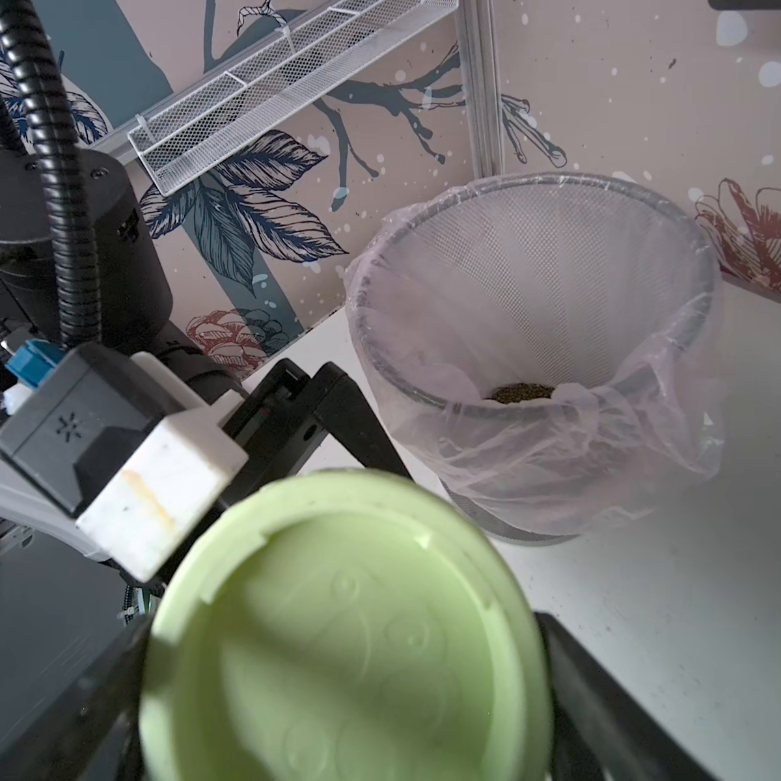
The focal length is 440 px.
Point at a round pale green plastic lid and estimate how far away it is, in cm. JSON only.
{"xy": [344, 649], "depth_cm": 9.1}
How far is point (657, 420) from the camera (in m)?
0.243
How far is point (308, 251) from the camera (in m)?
0.781
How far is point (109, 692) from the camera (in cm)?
7.7
